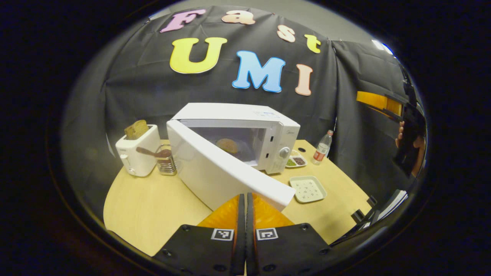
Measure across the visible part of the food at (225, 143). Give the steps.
Real size: about 10.6 cm
Edge pixels: (218, 140), (238, 150)
Apparent size = sqrt((238 - 218)^2 + (150 - 140)^2) = 22 px
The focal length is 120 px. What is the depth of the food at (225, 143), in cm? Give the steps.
Distance = focal length * real size / apparent size = 120 * 10.6 / 22 = 57.8 cm
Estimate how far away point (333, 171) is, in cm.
56.2
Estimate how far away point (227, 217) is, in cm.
8.9
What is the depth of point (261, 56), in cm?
63.8
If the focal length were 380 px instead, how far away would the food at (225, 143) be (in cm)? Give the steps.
Distance = focal length * real size / apparent size = 380 * 10.6 / 22 = 183.1 cm
